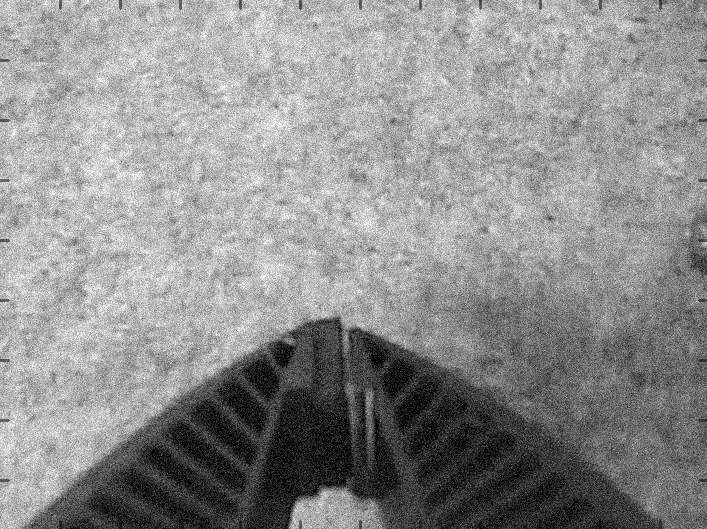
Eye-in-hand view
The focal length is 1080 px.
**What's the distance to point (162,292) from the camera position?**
around 7.2 inches

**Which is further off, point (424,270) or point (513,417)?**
point (424,270)

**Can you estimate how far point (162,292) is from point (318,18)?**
around 2.2 inches

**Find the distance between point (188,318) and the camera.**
around 7.1 inches

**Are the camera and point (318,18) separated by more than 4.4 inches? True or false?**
true

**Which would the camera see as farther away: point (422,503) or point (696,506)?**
point (696,506)

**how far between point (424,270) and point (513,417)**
around 2.6 inches

